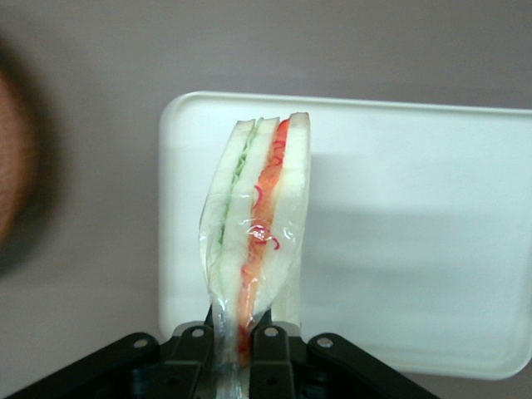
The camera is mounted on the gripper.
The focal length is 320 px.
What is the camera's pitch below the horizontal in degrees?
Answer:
80
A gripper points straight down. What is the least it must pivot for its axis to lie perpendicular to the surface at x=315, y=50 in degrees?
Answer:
0
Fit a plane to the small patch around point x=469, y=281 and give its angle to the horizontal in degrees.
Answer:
0
